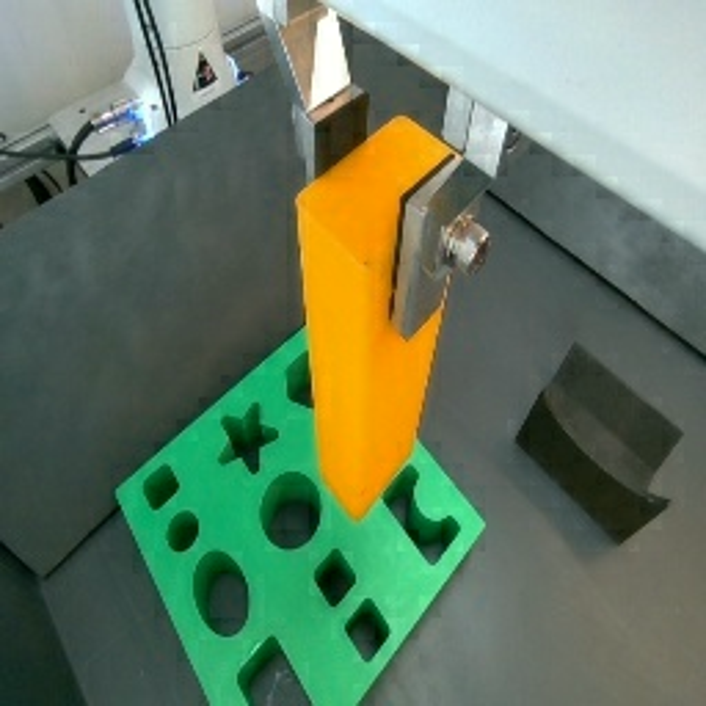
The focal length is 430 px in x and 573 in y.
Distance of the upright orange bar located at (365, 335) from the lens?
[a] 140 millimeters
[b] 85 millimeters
[a]
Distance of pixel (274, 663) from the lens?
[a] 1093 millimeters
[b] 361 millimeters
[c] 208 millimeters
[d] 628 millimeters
[b]
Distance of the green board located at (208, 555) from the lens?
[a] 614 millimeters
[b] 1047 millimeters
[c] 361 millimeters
[c]
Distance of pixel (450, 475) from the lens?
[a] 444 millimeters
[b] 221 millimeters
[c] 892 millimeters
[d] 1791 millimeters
[a]
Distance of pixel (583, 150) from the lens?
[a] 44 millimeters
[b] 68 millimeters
[b]
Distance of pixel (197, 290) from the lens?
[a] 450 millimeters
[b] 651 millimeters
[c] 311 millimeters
[a]
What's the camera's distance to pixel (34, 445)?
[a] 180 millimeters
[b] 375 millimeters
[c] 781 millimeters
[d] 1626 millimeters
[b]
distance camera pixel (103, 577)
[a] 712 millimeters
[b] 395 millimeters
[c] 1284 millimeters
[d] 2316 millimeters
[b]
